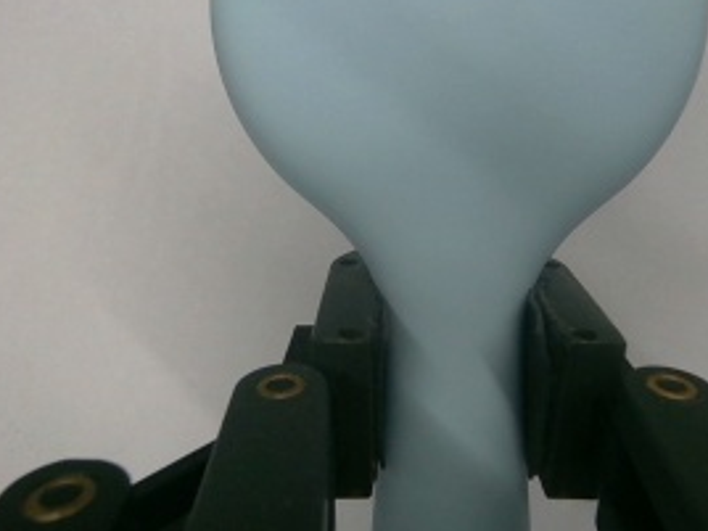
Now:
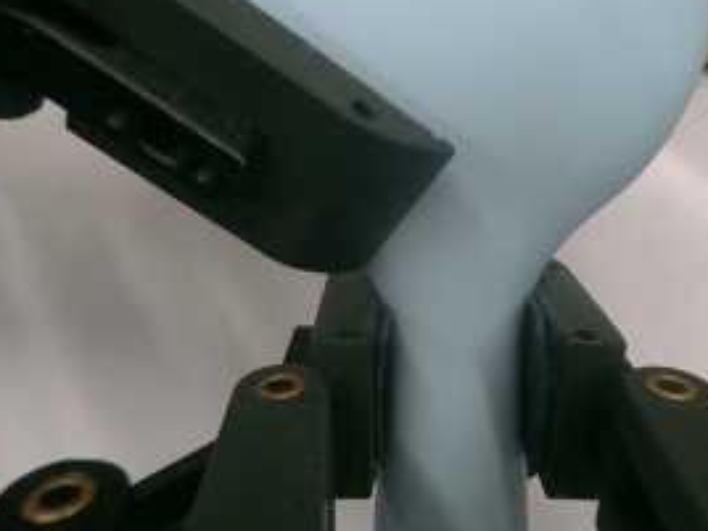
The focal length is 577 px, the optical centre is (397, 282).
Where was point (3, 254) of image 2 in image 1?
out of view
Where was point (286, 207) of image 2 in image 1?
moved
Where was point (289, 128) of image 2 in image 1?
moved
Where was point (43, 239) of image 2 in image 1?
out of view
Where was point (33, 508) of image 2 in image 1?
on the gripper
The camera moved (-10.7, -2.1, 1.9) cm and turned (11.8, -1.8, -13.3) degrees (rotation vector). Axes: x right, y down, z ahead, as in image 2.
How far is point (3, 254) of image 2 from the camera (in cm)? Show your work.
Same point in image 1: out of view, so can't triangulate
Depth ≈ 19.5 cm
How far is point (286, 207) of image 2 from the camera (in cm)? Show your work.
Same point in image 1: it moved, so can't triangulate
Depth ≈ 5.9 cm
